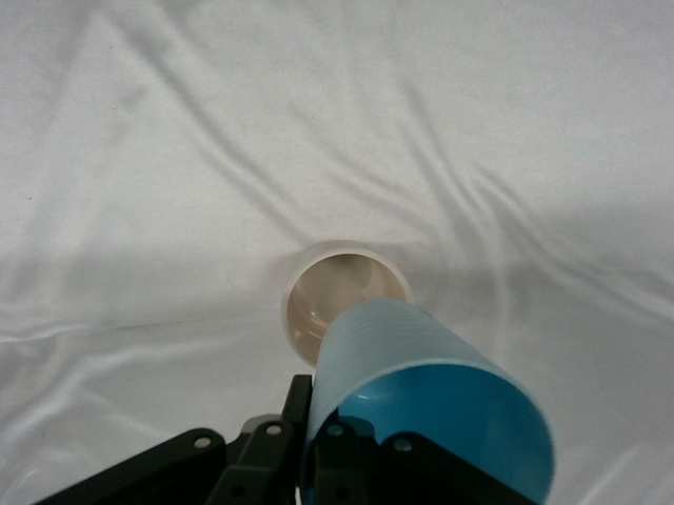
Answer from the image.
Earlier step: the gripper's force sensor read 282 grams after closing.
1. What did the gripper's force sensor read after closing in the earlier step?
The force sensor read 282 grams.
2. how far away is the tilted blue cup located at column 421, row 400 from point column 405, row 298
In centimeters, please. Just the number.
18.7
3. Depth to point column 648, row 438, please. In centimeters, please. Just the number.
42.5
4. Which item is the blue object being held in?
The blue object is held in the black gripper.
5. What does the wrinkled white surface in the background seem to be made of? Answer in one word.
Fabric
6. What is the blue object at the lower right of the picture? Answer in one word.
Cup
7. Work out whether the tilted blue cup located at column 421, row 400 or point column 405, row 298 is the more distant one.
point column 405, row 298
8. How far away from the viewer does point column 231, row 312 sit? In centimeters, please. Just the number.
36.8
